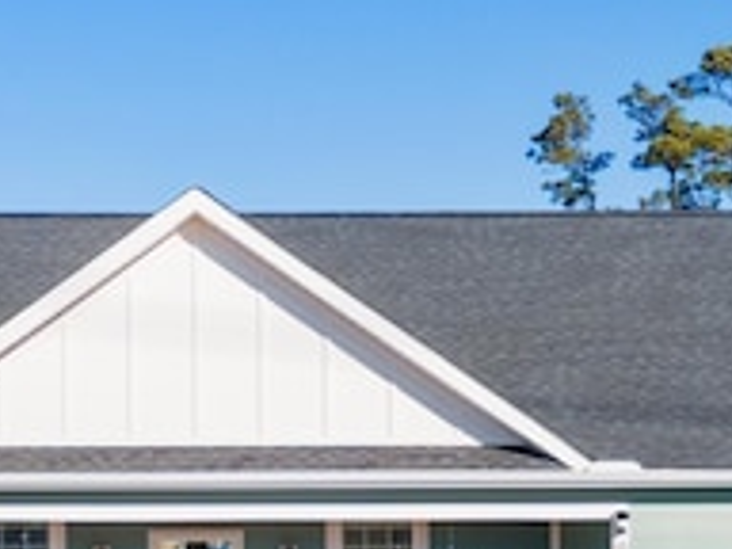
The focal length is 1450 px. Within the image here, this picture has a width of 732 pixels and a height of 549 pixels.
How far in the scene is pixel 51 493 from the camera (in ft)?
42.3

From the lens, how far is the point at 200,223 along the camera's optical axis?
45.8 feet

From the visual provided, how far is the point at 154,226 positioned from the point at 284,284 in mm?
1352

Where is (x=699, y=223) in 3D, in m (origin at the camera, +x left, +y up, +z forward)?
(-4.21, 0.60, 19.65)

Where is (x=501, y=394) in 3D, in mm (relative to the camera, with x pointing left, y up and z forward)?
(-1329, -1227, 14861)

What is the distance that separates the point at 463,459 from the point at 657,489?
1758 millimetres

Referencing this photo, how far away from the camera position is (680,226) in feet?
63.9

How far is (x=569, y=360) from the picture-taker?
15.8 metres

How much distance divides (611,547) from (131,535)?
492 centimetres

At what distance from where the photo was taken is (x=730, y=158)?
4668 centimetres

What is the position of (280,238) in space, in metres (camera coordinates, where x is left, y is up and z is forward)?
(1.12, 0.45, 18.69)

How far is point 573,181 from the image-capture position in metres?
49.3

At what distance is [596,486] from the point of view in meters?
13.4

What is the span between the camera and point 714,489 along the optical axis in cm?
1364

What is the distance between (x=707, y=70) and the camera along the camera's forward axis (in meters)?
46.8
